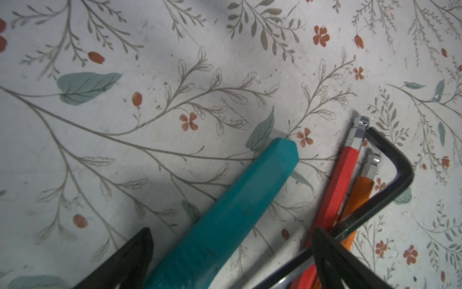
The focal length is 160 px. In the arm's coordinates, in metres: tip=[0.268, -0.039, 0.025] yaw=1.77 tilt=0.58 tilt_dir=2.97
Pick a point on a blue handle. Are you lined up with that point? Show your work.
Blue handle: pixel (188, 269)
Where the gripper would land: (230, 238)
Offset right in the image ≈ -0.023 m
Offset up in the image ≈ -0.012 m
Image right, in the arm's axes = (cos(yaw), sin(yaw)) = (cos(1.77), sin(1.77)) = (-0.198, 0.980)
Image up, in the arm's axes = (-sin(yaw), cos(yaw)) = (-0.980, -0.198)
Move = offset right × image right + offset up × image up = -0.023 × (-0.198, 0.980) + (-0.012) × (-0.980, -0.198) = (0.016, -0.020) m
Goal = tip + move = (0.268, -0.039) + (0.016, -0.020) = (0.284, -0.059) m
Length of the move = √(0.016² + (-0.020)²) = 0.026 m
Lined up (within 0.02 m)? 0.026 ≥ 0.02, so no
